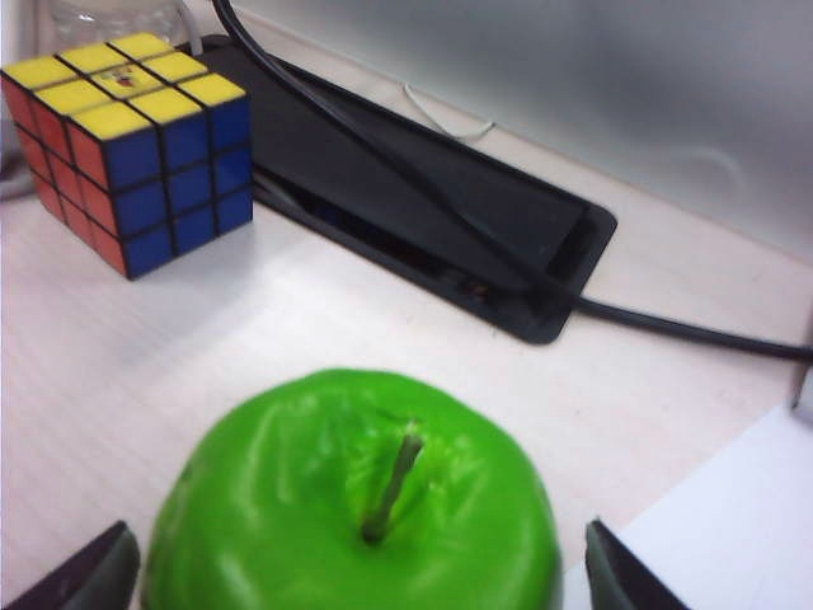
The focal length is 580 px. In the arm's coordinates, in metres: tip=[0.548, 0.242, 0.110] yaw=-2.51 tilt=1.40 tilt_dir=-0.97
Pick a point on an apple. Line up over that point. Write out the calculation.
Apple: at (356, 502)
Going straight down, the gripper lands at: (359, 528)
Gap right in the picture ~ -0.001 m
Gap up in the picture ~ 0.002 m
Picture right, in the arm's axes = (cos(yaw), sin(yaw)) = (cos(-2.51), sin(-2.51)) = (-0.807, -0.590)
Picture up, in the arm's axes = (-sin(yaw), cos(yaw)) = (0.590, -0.807)
Move = gap right * picture right + gap up * picture up = -0.001 * (-0.807, -0.590) + 0.002 * (0.590, -0.807) = (0.002, -0.001) m
Target = tip + move = (0.548, 0.242) + (0.002, -0.001) = (0.550, 0.241) m
Length of the move = sqrt(0.002**2 + (-0.001)**2) = 0.002 m
Lined up before the move (within 0.02 m)? 0.002 < 0.02, so yes
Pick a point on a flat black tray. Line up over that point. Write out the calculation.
Flat black tray: at (433, 223)
Going straight down, the gripper lands at: (359, 528)
Gap right in the picture ~ 0.023 m
Gap up in the picture ~ 0.165 m
Picture right, in the arm's axes = (cos(yaw), sin(yaw)) = (cos(-2.51), sin(-2.51)) = (-0.807, -0.590)
Picture up, in the arm's axes = (-sin(yaw), cos(yaw)) = (0.590, -0.807)
Move = gap right * picture right + gap up * picture up = 0.023 * (-0.807, -0.590) + 0.165 * (0.590, -0.807) = (0.079, -0.147) m
Target = tip + move = (0.548, 0.242) + (0.079, -0.147) = (0.627, 0.095) m
Length of the move = sqrt(0.079**2 + (-0.147)**2) = 0.167 m
Lined up before the move (within 0.02 m)? 0.167 >= 0.02, so no
